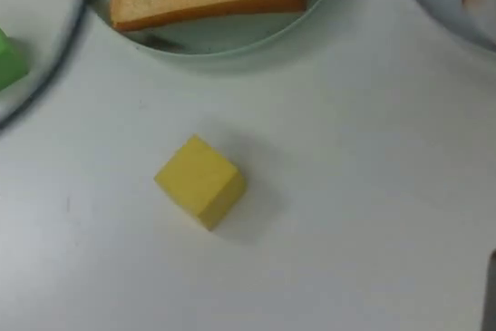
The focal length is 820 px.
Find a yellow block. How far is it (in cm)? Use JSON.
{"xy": [200, 180], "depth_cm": 45.7}
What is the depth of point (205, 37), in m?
0.53
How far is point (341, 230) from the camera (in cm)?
46.8
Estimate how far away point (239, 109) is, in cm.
50.9
